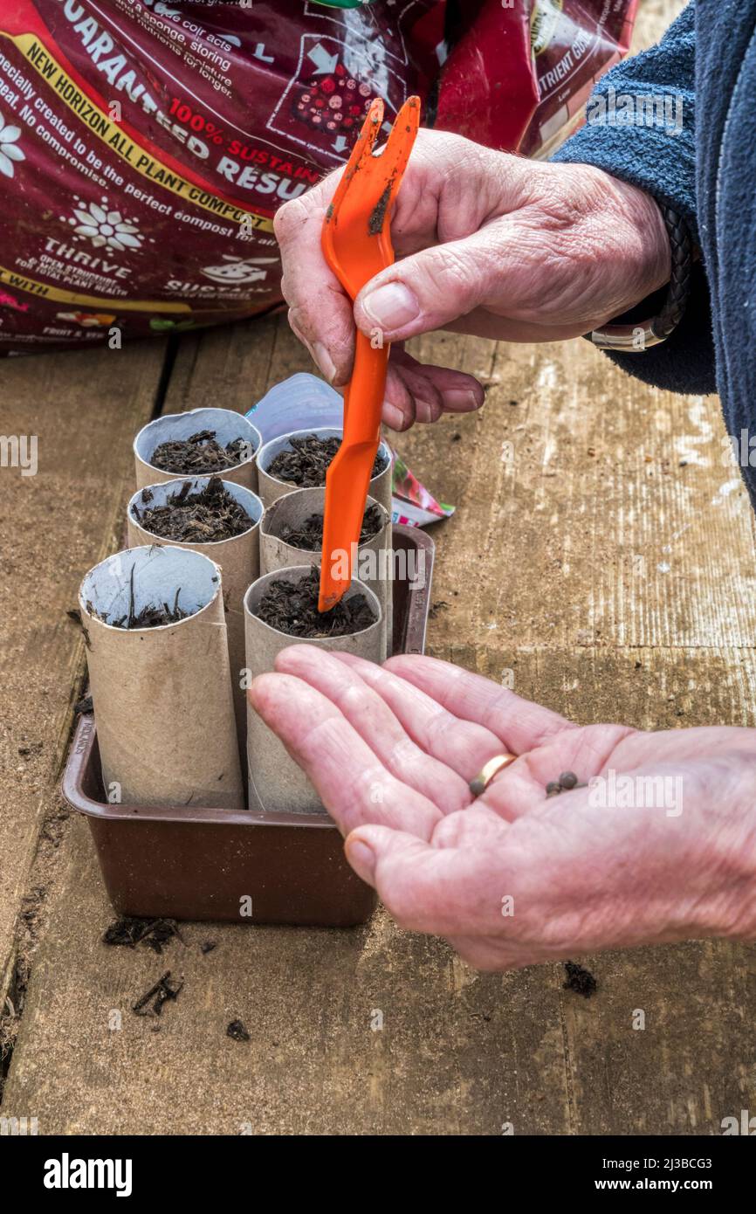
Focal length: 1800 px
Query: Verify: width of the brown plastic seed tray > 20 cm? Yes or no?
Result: No.
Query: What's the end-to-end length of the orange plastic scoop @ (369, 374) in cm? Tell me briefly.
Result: Measured end to end, the orange plastic scoop @ (369, 374) is approximately 16.1 cm.
